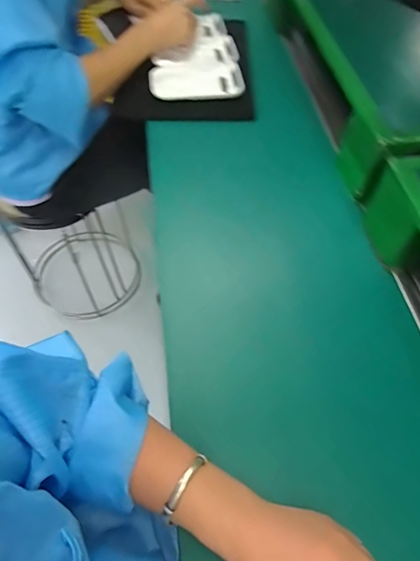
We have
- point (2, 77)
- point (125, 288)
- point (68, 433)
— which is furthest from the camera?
point (125, 288)

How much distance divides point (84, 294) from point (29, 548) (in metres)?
1.340

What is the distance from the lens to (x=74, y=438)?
314 millimetres

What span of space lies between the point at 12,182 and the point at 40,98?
25.7cm

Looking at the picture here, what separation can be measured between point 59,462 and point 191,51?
0.733 metres

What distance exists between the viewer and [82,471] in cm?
31.8

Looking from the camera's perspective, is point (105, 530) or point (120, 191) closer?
point (105, 530)

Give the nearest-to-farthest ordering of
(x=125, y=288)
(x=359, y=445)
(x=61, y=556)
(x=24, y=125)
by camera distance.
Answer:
(x=61, y=556) < (x=359, y=445) < (x=24, y=125) < (x=125, y=288)

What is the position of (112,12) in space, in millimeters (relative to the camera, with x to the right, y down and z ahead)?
(-204, -560, 800)

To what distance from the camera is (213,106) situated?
26.66 inches

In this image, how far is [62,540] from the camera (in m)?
0.251

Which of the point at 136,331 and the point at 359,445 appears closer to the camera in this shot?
the point at 359,445

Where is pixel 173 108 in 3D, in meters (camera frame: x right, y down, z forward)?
(-0.064, -0.304, 0.674)

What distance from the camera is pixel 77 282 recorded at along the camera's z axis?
1481mm

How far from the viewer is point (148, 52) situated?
0.695m

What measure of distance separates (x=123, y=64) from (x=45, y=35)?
162 millimetres

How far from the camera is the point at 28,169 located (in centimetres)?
76.3

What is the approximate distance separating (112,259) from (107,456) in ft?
3.378

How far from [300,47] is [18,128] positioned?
0.611 meters

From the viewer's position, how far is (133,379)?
392mm

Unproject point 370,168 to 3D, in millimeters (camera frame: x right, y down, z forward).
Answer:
(211, -146, 500)

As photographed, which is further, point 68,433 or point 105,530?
point 105,530

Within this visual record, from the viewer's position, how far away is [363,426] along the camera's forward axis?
1.622ft
